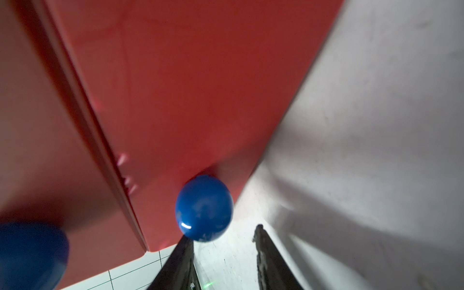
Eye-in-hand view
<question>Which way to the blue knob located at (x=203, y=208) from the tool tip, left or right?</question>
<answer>left</answer>
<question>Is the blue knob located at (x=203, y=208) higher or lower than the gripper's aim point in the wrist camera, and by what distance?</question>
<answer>up by 0.029 meters</answer>
